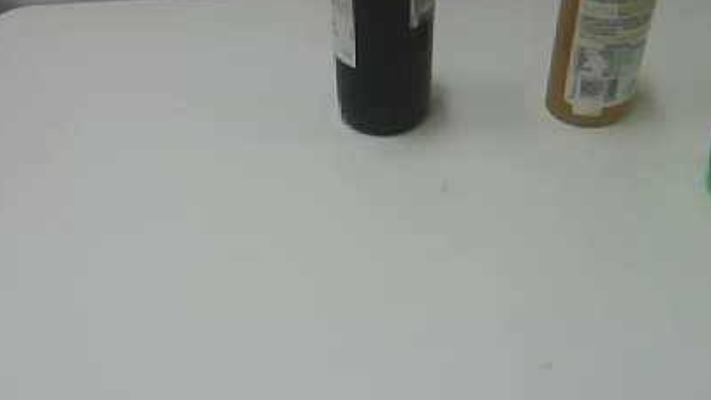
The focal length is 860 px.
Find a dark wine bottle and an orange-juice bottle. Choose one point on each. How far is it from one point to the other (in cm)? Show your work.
Dark wine bottle: at (382, 11), depth ≈ 47.3 cm
Orange-juice bottle: at (608, 11), depth ≈ 45.7 cm
Difference across the image ≈ 11.7 cm
Depth difference = 47.3 - 45.7 = 1.6 cm
Distance = √(difference across the image² + depth difference²) = √(11.7² + 1.6²) = 11.8 cm
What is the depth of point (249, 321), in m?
0.442
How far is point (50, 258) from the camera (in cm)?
48.5
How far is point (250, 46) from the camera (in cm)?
61.4
